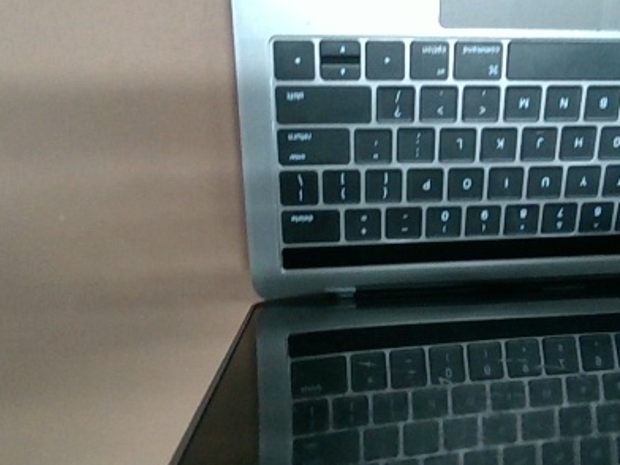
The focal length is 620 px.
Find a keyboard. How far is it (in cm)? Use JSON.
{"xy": [426, 147], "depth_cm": 27.2}
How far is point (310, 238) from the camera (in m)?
0.280
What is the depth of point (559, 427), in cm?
16.9
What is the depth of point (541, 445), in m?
0.160
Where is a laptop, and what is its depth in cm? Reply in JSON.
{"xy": [559, 71], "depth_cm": 26.7}
